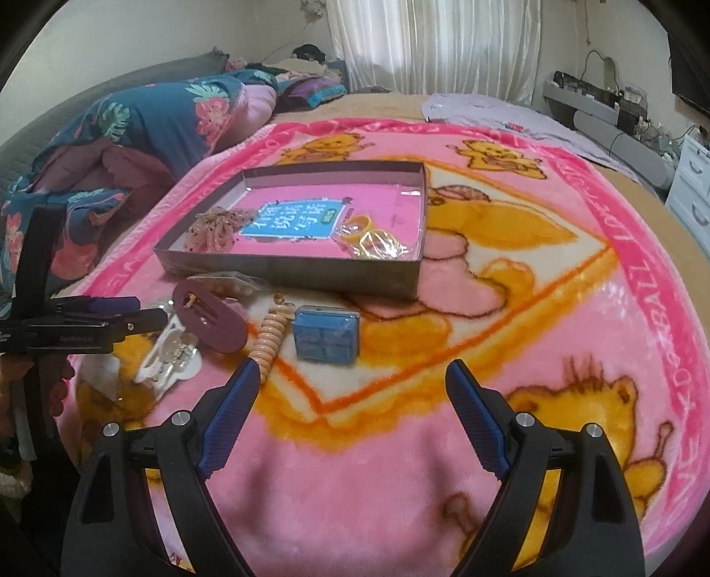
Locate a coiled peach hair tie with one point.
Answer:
(268, 337)

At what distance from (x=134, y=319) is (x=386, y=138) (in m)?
0.598

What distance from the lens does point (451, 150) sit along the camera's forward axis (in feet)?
1.564

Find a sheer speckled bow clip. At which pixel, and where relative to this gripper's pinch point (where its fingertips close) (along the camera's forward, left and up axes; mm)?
(213, 228), offset (161, 167, 112)

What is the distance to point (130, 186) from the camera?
0.460 meters

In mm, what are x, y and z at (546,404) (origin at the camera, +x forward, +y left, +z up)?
(138, -132, -77)

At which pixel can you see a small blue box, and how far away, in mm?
(326, 337), 172 mm

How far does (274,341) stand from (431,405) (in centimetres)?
11.7

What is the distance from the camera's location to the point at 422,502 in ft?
0.369

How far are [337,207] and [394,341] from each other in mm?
202

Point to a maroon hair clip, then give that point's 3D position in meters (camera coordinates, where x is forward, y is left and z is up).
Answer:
[213,321], at (0.180, 0.101, -0.022)

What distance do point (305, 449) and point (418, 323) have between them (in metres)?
0.123

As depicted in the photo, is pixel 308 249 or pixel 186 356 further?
pixel 308 249

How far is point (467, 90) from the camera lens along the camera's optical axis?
191.1cm

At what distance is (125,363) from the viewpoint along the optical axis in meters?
0.189

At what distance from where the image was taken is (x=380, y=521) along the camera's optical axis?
0.108m

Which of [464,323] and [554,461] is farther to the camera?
[464,323]

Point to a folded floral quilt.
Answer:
[132, 147]

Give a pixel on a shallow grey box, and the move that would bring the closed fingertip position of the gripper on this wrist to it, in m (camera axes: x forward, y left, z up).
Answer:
[284,273], offset (0.100, 0.060, 0.052)

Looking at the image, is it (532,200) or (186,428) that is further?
(532,200)

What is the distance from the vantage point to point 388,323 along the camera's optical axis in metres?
0.207

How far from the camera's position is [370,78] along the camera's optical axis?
2.059 meters

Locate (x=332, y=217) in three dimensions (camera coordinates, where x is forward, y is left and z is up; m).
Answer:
(0.316, 0.024, 0.088)
